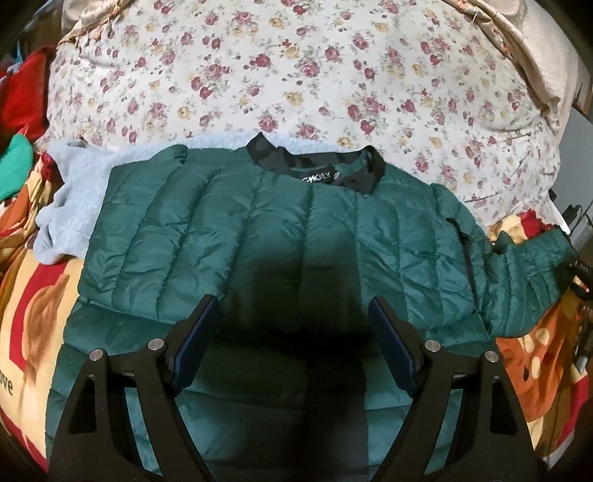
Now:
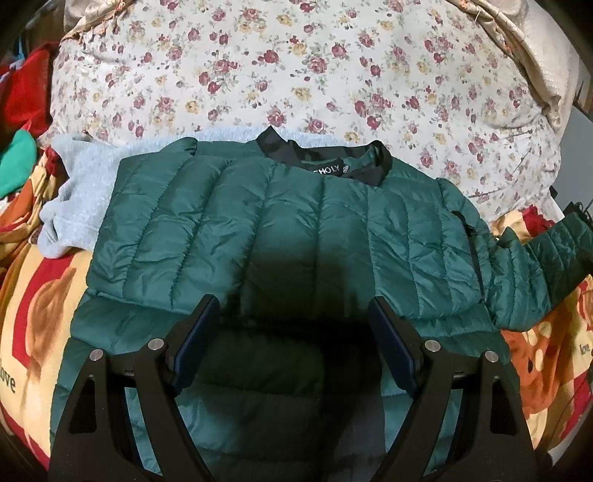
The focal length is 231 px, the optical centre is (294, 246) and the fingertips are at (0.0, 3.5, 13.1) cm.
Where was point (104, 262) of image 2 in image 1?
[94, 271]
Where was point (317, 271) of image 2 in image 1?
[300, 284]
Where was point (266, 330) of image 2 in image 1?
[249, 342]
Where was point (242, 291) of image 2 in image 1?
[226, 303]
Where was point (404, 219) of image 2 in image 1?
[395, 228]
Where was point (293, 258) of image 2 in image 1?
[277, 270]
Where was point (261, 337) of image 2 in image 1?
[244, 349]
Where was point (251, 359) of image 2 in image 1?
[235, 370]
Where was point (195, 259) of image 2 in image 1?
[181, 270]
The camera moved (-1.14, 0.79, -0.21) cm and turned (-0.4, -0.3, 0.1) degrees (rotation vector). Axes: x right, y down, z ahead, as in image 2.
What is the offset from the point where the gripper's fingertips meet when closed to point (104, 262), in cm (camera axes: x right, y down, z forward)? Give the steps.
Same point in image 1: (94, 271)
Lens distortion: too large to triangulate
Depth ≈ 14.9 cm
Right of the camera ≈ -16.4 cm
Down from the camera ≈ 1.4 cm
From the fingertips = (right, down, depth) − fingertips = (-16.4, 1.4, 14.9) − (0.0, 3.5, 13.1) = (-16.4, -2.1, 1.8) cm
Between the fingers? no
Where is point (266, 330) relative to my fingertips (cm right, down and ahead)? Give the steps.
Same point in image 1: (249, 342)
Lens distortion: too large to triangulate
Depth ≈ 15.3 cm
Right of the camera ≈ -2.0 cm
Down from the camera ≈ 5.9 cm
From the fingertips = (right, down, depth) − fingertips = (-2.0, 5.9, 15.3) − (0.0, 3.5, 13.1) = (-2.0, 2.4, 2.2) cm
Between the fingers? no
